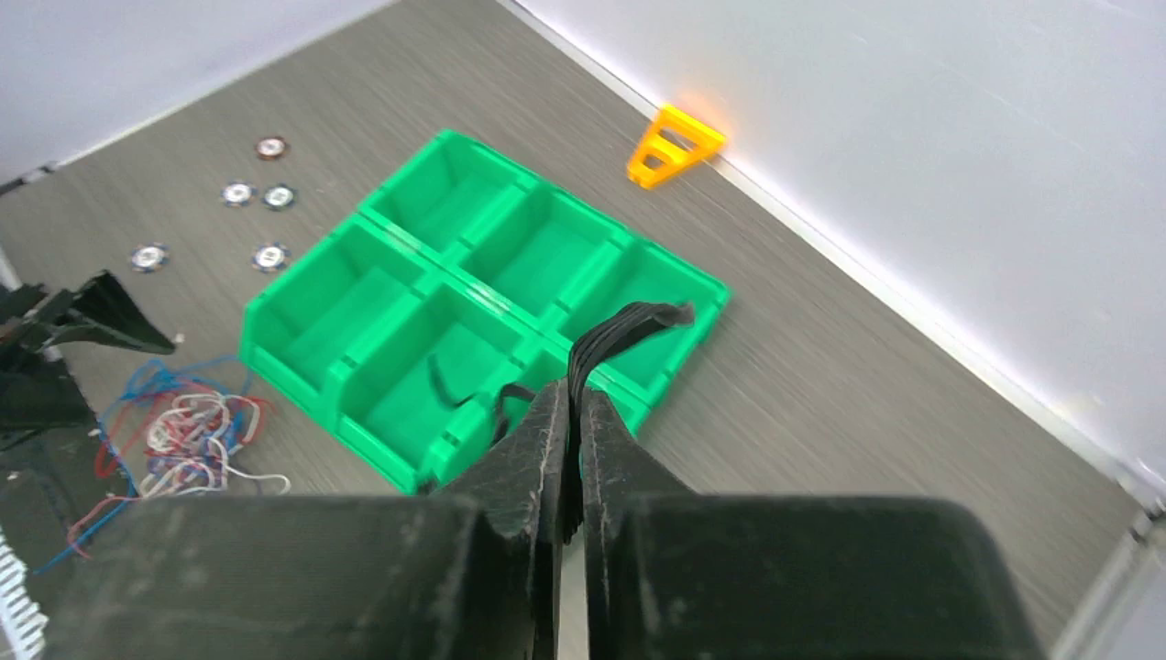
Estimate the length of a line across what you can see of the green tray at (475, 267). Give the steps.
True span: about 34.8 cm
Edge pixels: (367, 460), (578, 199)
Span in pixels = sqrt((578 - 367)^2 + (460 - 199)^2) = 336 px
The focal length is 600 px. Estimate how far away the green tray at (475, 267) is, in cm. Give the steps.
Depth = focal length * true span / span in pixels = 600 * 34.8 / 336 = 62.1 cm
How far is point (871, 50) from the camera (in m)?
0.539
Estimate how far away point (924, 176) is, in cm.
57.2
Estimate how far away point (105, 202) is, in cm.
70.7
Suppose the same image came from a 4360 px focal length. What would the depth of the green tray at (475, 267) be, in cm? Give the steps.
Depth = focal length * true span / span in pixels = 4360 * 34.8 / 336 = 451.6 cm
